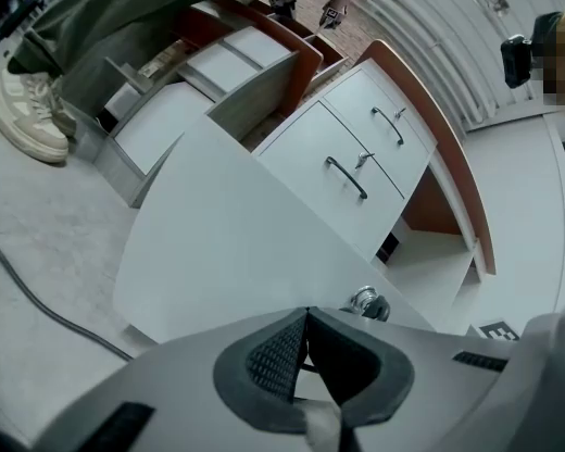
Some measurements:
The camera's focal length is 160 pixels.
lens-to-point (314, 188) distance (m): 0.29
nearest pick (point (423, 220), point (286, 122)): point (286, 122)
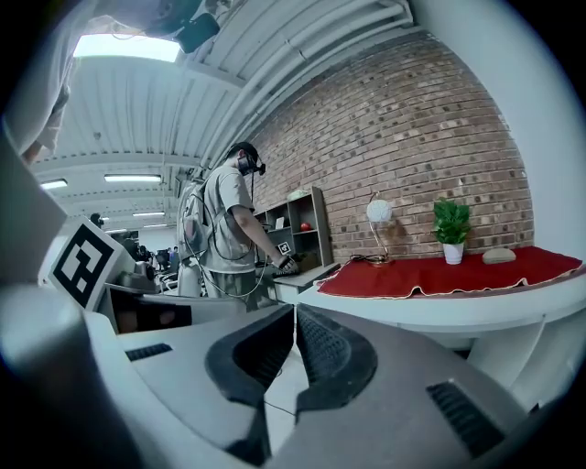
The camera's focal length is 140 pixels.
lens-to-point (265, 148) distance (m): 1.52
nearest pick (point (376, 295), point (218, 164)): point (376, 295)
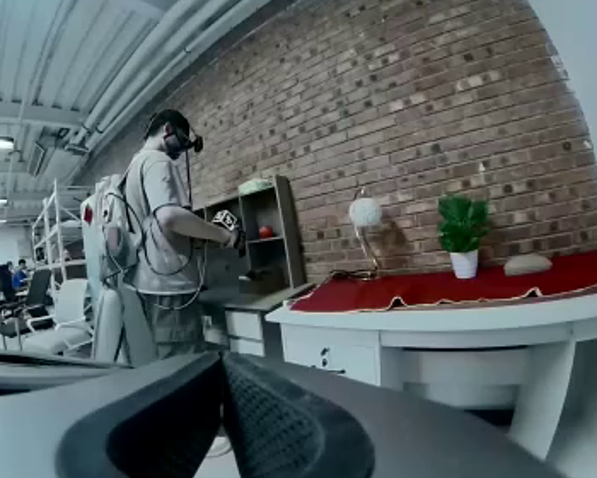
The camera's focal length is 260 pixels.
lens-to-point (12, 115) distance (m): 1.49
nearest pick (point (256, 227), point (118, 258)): point (118, 258)
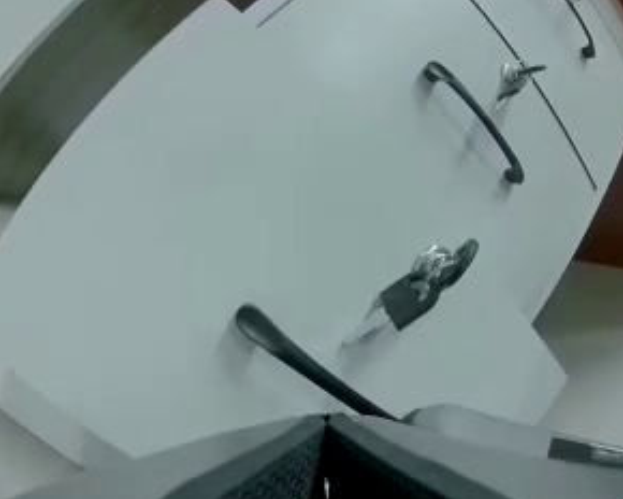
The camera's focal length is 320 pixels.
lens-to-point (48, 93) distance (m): 0.32
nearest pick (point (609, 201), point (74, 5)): point (74, 5)
